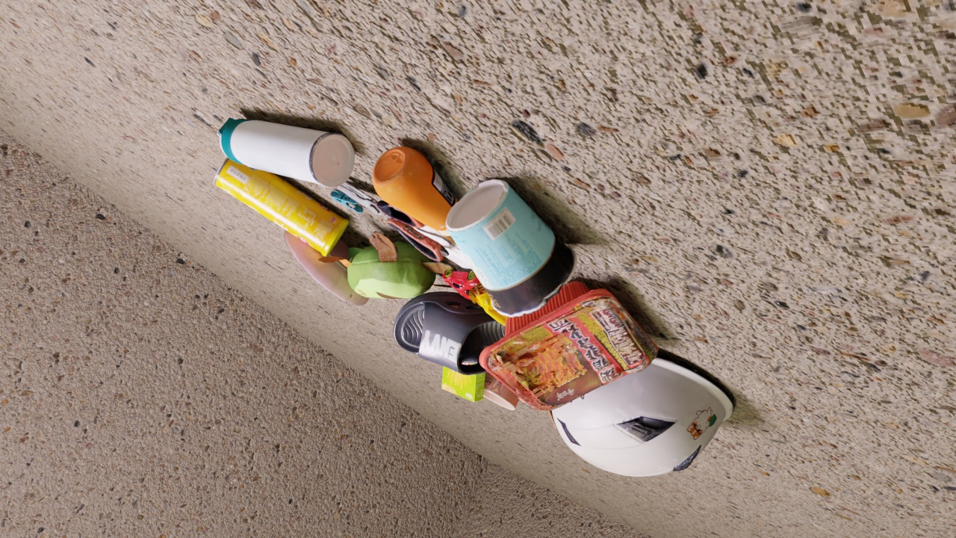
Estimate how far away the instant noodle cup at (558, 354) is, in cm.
86.4
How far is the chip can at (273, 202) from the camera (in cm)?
111.6
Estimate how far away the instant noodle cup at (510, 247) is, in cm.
73.6
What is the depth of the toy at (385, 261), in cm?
108.2
